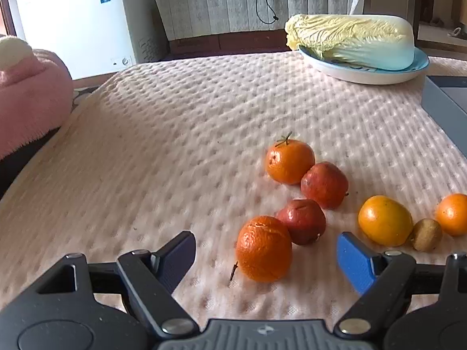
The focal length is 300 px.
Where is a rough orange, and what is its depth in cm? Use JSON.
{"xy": [264, 244], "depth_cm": 16.3}
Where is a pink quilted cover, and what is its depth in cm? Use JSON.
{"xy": [162, 153], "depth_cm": 28.9}
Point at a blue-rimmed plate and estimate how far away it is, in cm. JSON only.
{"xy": [340, 70], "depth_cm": 36.6}
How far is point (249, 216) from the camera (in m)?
0.22
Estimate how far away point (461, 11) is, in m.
2.51
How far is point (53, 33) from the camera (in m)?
1.37
